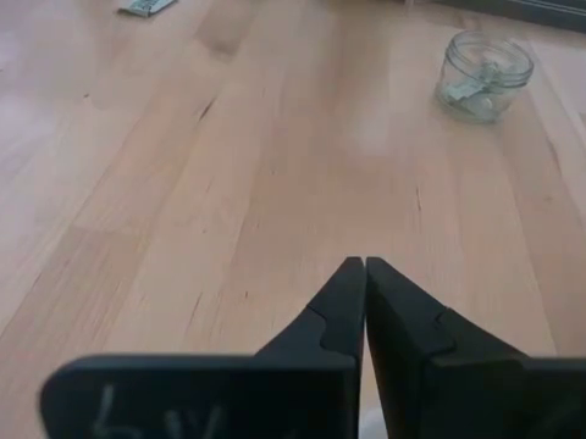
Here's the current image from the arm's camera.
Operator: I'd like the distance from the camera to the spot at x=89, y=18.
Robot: The spot at x=89, y=18 sits about 14.9 inches away.
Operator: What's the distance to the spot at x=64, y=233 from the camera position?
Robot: I'd estimate 9.1 inches.
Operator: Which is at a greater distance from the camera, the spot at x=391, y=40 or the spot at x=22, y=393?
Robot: It's the spot at x=391, y=40.
